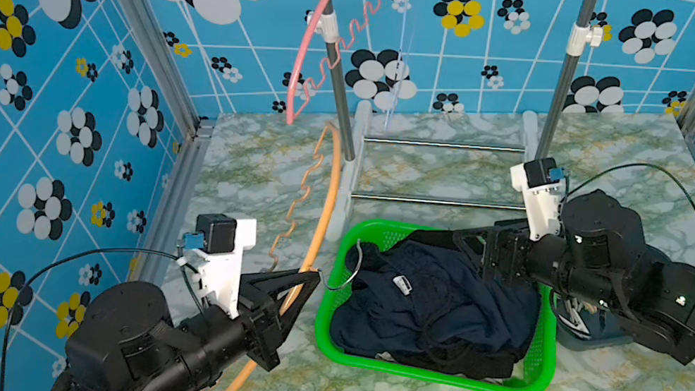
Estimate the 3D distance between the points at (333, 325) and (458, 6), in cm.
65.1
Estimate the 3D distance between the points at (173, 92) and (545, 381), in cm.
97.6
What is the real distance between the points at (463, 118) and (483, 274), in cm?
69.6
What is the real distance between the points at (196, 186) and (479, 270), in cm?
75.4
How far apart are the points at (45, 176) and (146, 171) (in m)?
0.34
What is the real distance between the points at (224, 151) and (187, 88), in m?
0.17
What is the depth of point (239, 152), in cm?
116.8
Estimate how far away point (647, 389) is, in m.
0.85
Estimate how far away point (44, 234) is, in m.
0.79
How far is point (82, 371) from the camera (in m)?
0.38
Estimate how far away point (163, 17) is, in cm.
104.7
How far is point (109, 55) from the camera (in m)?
0.95
